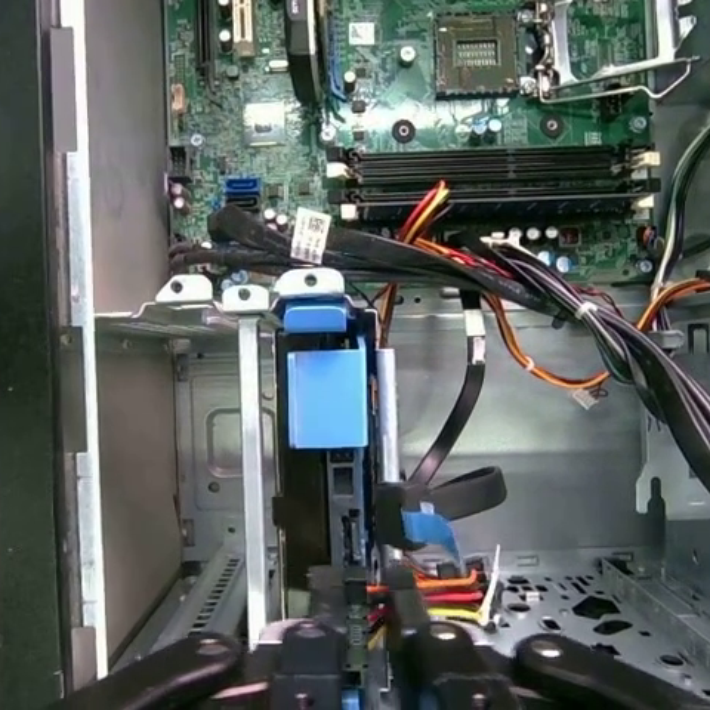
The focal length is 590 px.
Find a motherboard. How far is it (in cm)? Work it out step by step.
Pixel: (332, 107)
Edge pixels: (169, 142), (650, 142)
Apparent size = 650 - 169 = 481 px
True size ~ 24.2 cm
Distance = focal length * true size / apparent size = 590 * 24.2 / 481 = 29.7 cm
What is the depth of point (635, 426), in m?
0.31
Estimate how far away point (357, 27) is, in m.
0.30
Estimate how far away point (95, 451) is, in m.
0.15
